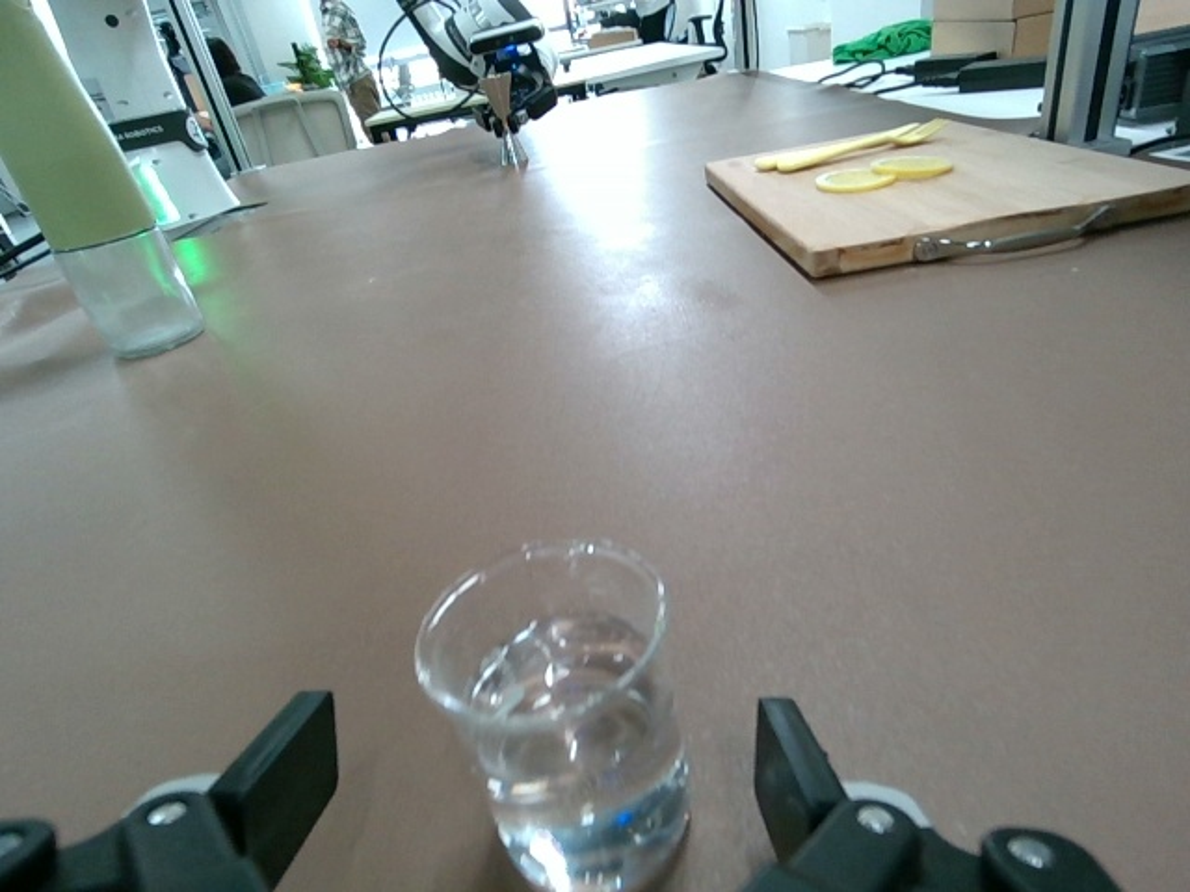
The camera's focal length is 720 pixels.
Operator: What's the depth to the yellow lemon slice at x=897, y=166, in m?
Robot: about 0.54 meters
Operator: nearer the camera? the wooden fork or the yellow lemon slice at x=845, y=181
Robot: the yellow lemon slice
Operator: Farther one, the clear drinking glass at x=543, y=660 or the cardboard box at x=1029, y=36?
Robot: the cardboard box
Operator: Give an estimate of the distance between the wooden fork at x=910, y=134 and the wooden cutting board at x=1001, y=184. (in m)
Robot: about 0.18 meters
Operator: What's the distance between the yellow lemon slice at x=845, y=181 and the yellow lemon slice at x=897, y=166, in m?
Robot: about 0.05 meters
